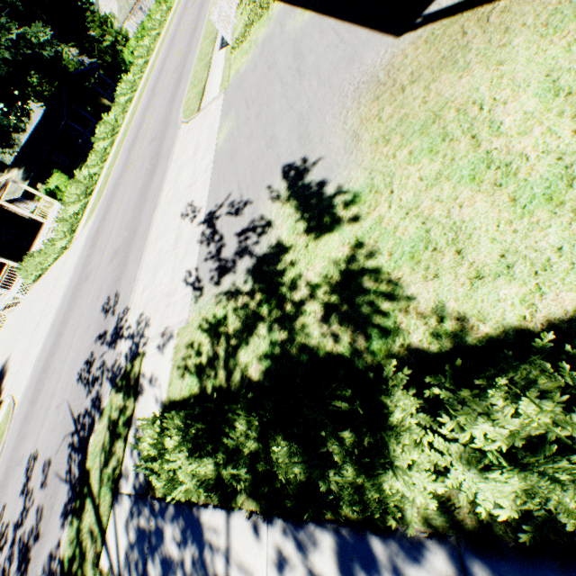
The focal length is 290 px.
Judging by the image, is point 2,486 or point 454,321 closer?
point 454,321

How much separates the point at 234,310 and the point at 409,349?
11.6 feet

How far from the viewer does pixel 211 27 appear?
17703mm

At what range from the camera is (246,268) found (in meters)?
6.17

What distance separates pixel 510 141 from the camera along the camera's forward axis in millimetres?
3637

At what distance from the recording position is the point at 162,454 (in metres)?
4.44

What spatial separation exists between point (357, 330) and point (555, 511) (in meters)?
2.36

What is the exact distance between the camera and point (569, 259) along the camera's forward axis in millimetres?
2838

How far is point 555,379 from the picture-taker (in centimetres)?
217

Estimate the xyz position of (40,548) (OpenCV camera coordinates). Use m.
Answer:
(-6.14, 6.45, 7.13)

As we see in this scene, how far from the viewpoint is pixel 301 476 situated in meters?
3.17

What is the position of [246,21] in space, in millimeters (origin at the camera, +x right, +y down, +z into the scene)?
(-1959, -12494, 13484)

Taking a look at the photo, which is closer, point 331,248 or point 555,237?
point 555,237

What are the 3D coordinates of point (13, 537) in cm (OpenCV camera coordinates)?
(-790, 720, 830)

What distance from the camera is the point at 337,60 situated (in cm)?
705

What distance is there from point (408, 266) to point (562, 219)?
158 cm

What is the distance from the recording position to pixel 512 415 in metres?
2.26

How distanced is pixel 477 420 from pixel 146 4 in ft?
293

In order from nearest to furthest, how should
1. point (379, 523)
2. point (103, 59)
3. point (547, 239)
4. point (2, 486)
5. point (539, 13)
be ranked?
point (379, 523), point (547, 239), point (539, 13), point (2, 486), point (103, 59)

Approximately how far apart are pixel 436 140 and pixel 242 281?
419 cm

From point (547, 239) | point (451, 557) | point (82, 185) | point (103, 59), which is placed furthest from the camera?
point (103, 59)

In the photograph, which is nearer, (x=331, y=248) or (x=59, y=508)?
(x=331, y=248)

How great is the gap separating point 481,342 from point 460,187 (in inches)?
82.0
